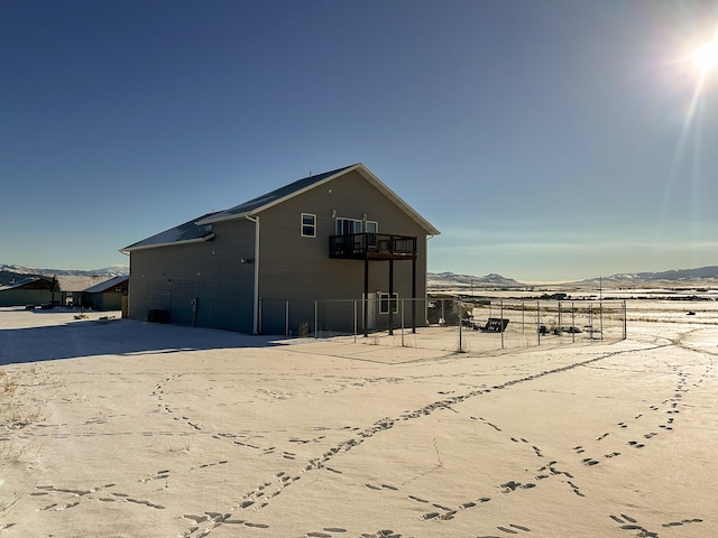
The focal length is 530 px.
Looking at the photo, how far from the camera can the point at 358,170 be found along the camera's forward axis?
87.8 ft

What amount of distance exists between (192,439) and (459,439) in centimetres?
359

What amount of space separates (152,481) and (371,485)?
2.30 m

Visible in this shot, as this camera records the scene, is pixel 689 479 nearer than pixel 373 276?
Yes

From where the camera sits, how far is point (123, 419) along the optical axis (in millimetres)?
8109

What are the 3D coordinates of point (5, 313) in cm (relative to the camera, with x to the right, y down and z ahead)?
(-2791, 349, 4203)

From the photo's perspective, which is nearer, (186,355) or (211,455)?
(211,455)

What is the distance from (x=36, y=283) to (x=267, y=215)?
4269 cm

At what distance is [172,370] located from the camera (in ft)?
43.9

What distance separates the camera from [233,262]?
2438cm

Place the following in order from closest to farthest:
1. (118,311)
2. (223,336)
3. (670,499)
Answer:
(670,499), (223,336), (118,311)

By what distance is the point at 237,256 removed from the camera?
24172 mm

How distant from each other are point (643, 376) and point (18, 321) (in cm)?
3426

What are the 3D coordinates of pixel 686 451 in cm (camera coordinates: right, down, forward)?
(421, 235, 686)

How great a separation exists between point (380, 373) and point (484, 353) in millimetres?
5810

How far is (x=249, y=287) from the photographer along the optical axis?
23328mm

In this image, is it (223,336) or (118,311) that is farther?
(118,311)

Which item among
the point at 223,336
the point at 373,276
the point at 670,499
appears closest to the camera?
the point at 670,499

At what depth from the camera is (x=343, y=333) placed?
25.5m

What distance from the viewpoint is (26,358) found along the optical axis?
15555 mm

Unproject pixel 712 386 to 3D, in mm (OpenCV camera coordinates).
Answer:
(7642, 2531, 11508)

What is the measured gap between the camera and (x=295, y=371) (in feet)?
43.4

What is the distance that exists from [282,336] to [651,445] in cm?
1724
